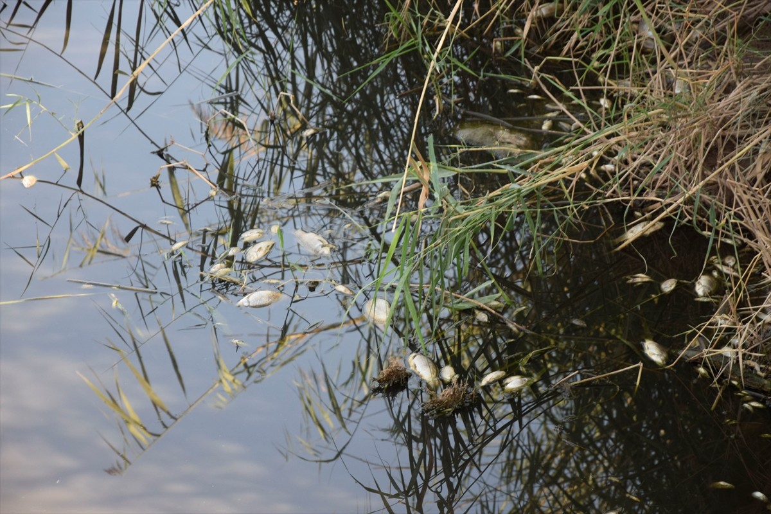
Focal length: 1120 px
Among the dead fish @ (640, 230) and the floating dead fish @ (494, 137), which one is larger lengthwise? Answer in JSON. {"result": "floating dead fish"}
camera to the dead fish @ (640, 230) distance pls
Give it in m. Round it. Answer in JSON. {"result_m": 2.9}
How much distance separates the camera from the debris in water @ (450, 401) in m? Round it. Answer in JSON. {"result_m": 2.4}
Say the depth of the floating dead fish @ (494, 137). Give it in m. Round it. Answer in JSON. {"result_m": 3.3}
